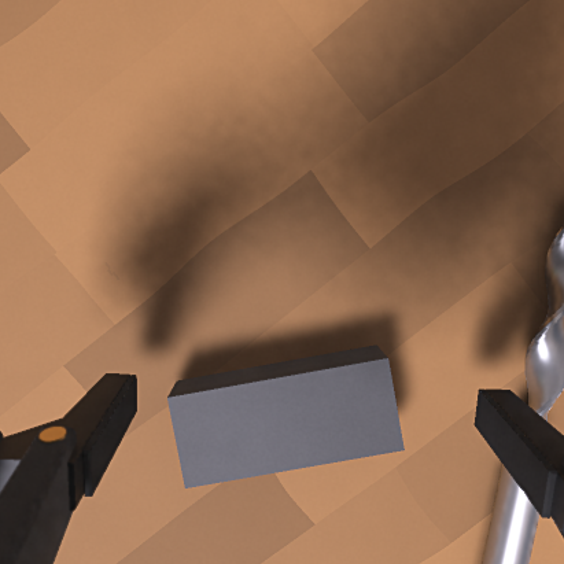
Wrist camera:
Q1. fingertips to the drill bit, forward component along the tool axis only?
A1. 0.9 centimetres.

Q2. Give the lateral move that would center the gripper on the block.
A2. 0.5 centimetres to the left.

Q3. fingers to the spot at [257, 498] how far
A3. 3.9 centimetres.

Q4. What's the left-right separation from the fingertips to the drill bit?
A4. 6.3 centimetres to the right.

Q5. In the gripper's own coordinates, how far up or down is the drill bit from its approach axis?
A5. 0.2 centimetres up.

